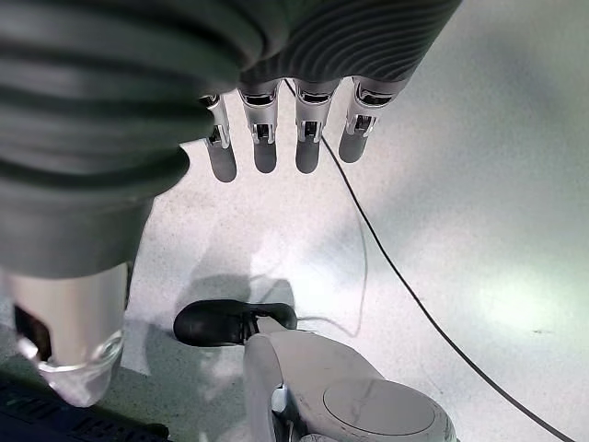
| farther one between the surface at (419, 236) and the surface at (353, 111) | surface at (419, 236) |
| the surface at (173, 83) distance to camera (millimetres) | 45 |
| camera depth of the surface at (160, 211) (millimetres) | 510 |
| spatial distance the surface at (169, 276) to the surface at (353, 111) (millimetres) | 455 |
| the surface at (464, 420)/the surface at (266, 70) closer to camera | surface at (266, 70) |
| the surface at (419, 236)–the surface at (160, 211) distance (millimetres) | 483 |
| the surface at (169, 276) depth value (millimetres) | 507 |
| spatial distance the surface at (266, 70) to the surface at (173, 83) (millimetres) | 36 |
